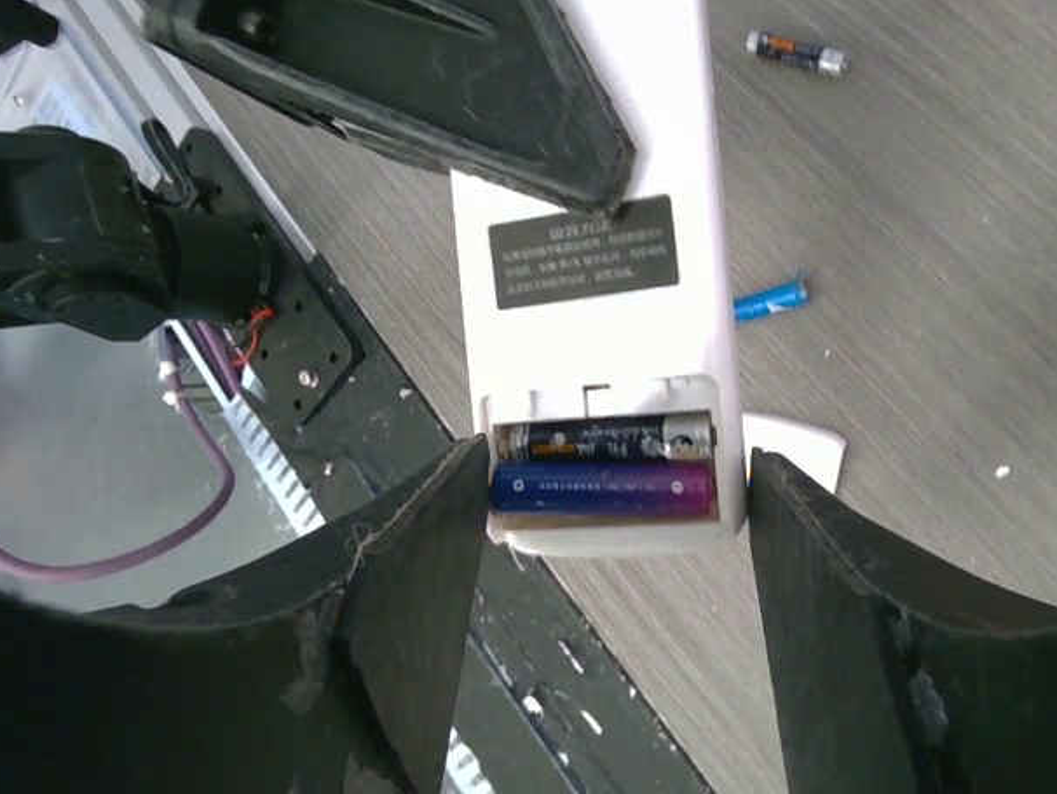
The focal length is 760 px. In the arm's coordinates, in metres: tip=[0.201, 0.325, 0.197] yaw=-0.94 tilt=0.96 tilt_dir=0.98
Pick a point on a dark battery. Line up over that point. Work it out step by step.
Dark battery: at (672, 437)
Where the gripper would land: (616, 463)
Error right in the picture ≈ 0.013 m
Error up in the picture ≈ 0.006 m
Picture right, in the arm's axes = (cos(yaw), sin(yaw)) = (cos(-0.94), sin(-0.94)) = (0.590, -0.808)
Picture up, in the arm's axes = (-sin(yaw), cos(yaw)) = (0.808, 0.590)
Move = error right × picture right + error up × picture up = 0.013 × (0.590, -0.808) + 0.006 × (0.808, 0.590) = (0.013, -0.007) m
New position = tip + move = (0.201, 0.325) + (0.013, -0.007) = (0.214, 0.318) m
Length of the move = √(0.013² + (-0.007)²) = 0.015 m
Lined up already (within 0.02 m)? 0.015 < 0.02, so yes
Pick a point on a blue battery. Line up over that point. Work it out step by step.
Blue battery: at (784, 297)
Where the gripper would land: (616, 463)
Error right in the picture ≈ -0.012 m (measured in the arm's xy plane; from this camera angle, the point appears right of the landing spot)
Error up in the picture ≈ 0.051 m
Picture right, in the arm's axes = (cos(yaw), sin(yaw)) = (cos(-0.94), sin(-0.94)) = (0.590, -0.808)
Picture up, in the arm's axes = (-sin(yaw), cos(yaw)) = (0.808, 0.590)
Move = error right × picture right + error up × picture up = -0.012 × (0.590, -0.808) + 0.051 × (0.808, 0.590) = (0.034, 0.040) m
New position = tip + move = (0.201, 0.325) + (0.034, 0.040) = (0.235, 0.365) m
Length of the move = √(0.034² + 0.040²) = 0.052 m
Lined up already (within 0.02 m)? 0.052 ≥ 0.02, so no
